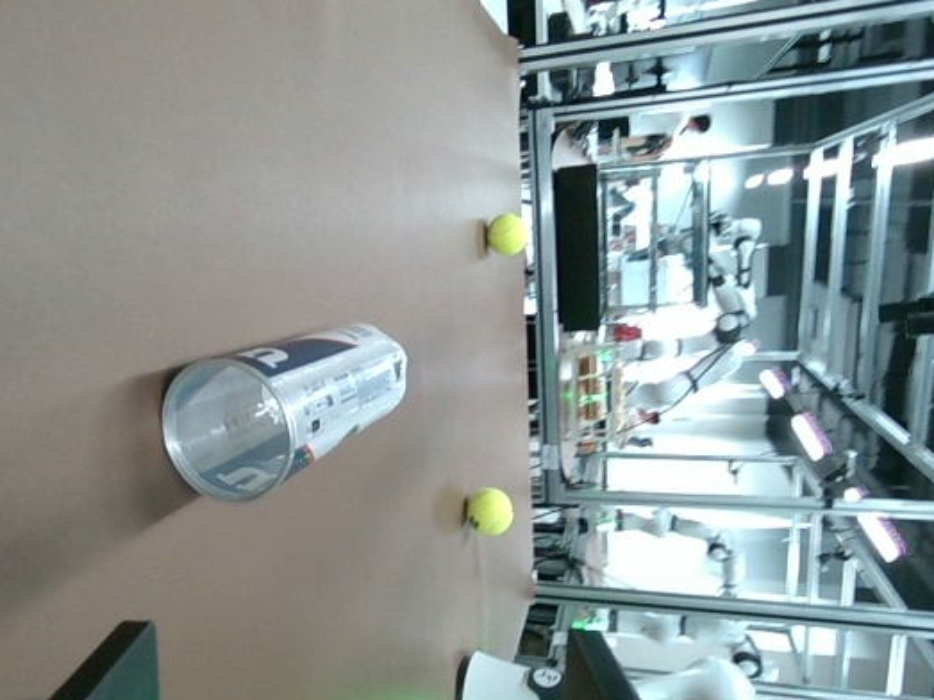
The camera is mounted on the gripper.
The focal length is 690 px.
A grasp on the can located at (284, 408) requires a jaw opening of about 7.5 cm.
From the look of it, the can located at (284, 408) is 35.4 cm from the camera.
